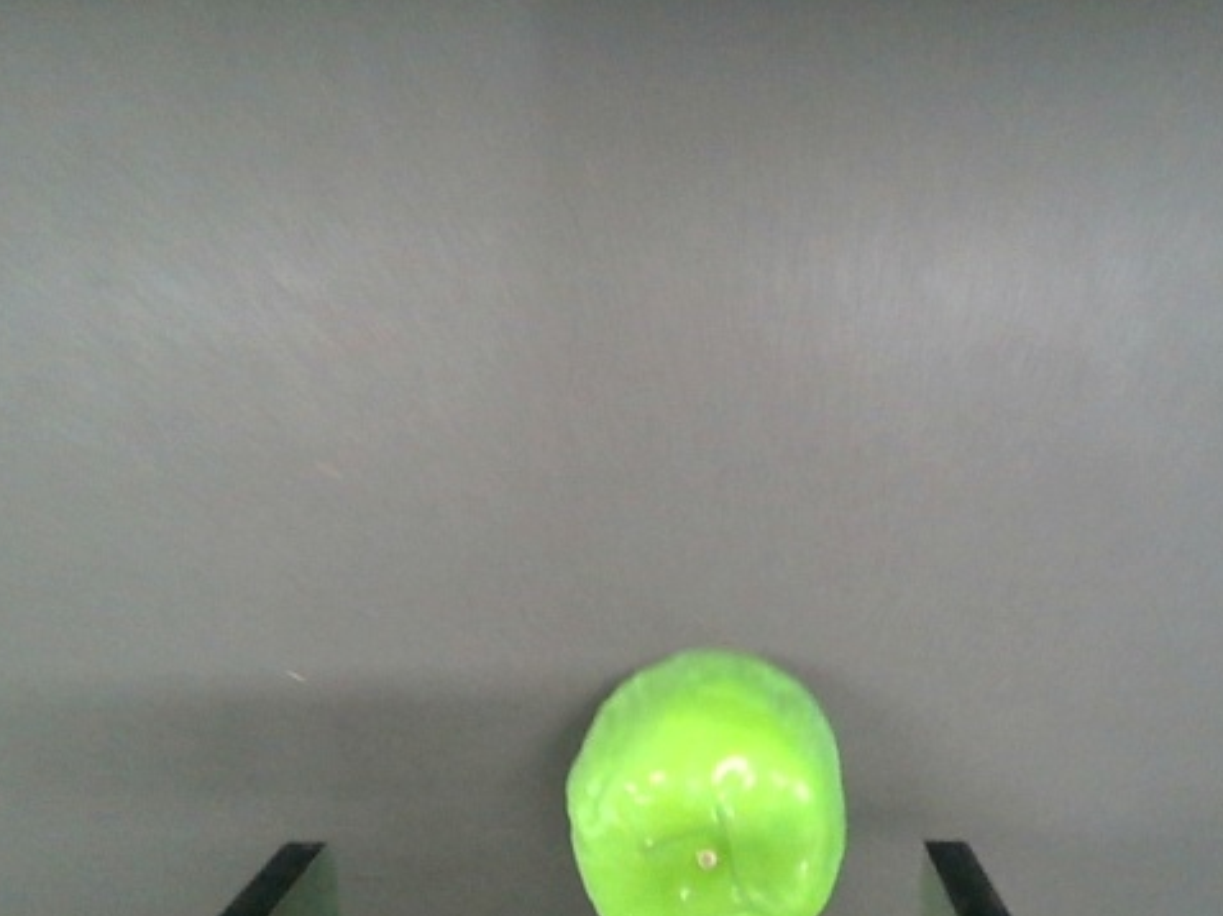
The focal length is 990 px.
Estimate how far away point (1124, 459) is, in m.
0.287
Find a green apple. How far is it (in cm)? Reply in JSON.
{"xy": [707, 812], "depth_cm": 21.5}
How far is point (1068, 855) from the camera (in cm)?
29.2
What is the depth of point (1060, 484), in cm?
28.8
